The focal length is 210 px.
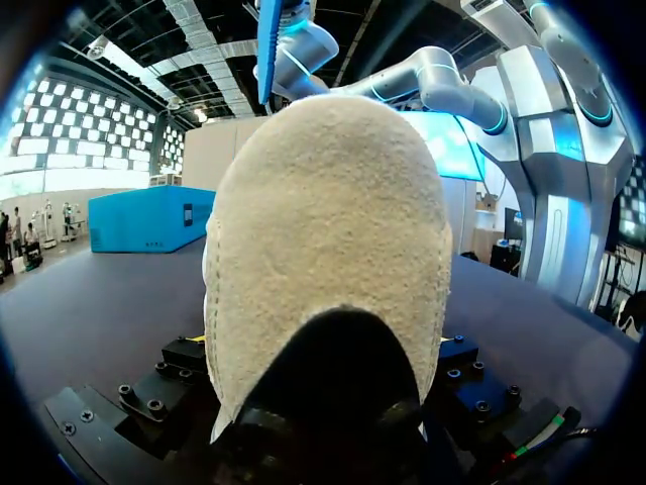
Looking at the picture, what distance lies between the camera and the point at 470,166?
141.9 cm

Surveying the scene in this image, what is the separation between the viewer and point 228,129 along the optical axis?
6.824 feet

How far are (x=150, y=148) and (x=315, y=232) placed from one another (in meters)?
6.75

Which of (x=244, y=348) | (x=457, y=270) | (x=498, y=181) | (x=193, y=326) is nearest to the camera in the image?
(x=244, y=348)

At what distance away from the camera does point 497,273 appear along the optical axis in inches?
11.59

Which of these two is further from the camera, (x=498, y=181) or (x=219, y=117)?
(x=219, y=117)

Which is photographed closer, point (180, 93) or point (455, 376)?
point (455, 376)

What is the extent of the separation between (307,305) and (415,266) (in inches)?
1.31

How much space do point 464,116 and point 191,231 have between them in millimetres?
794

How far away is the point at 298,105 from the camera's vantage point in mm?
59

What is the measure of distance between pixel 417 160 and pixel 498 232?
3.04 meters

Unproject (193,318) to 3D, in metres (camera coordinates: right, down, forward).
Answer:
(-0.114, 0.063, 0.159)

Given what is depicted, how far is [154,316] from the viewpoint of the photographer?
5.79 inches

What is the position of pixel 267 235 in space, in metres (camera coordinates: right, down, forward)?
(-0.015, -0.003, 0.057)

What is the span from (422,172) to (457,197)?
2.86 m

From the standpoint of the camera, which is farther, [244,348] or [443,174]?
[443,174]

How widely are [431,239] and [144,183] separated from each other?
251.48 inches

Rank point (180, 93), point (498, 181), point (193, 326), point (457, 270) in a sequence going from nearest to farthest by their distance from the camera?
point (193, 326), point (457, 270), point (498, 181), point (180, 93)

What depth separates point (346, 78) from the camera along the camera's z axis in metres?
4.20

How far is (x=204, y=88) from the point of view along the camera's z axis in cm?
381.1

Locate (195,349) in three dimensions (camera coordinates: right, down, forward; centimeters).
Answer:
(-6.2, 5.0, 8.4)

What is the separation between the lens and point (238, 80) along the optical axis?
3554 mm

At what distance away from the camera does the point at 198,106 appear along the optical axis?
4487mm
